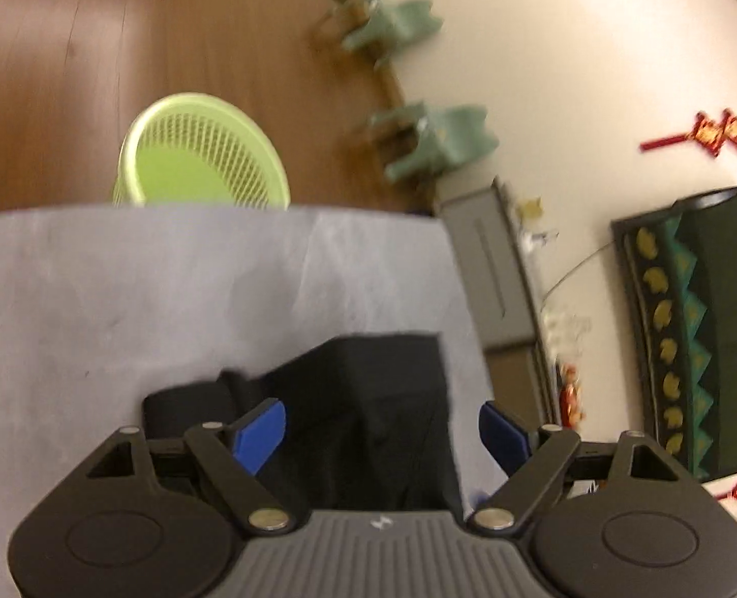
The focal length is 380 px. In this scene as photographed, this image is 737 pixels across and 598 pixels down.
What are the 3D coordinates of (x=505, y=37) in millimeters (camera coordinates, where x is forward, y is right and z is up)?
(1522, 686, 1370)

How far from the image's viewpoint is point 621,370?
1.472 m

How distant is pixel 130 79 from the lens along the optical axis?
0.658m

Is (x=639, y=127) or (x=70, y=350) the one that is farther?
(x=639, y=127)

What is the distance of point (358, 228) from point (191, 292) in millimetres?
204

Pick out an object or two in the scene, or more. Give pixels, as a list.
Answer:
- lime mesh basket (197,153)

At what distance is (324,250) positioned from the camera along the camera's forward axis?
31.4 cm

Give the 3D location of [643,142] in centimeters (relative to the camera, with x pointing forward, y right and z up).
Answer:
(129.3, 124.7, 74.9)

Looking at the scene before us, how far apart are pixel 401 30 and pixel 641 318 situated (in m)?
1.842

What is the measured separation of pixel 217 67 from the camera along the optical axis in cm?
90.9

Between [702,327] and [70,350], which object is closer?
[70,350]

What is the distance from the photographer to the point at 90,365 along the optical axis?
0.137 m

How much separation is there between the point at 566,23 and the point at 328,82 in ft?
4.157

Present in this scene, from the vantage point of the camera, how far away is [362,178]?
57.06 inches

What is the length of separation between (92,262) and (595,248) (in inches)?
70.19

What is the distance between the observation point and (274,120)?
107.6 cm

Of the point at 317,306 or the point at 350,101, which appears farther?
the point at 350,101

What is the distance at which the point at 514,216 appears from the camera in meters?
1.436
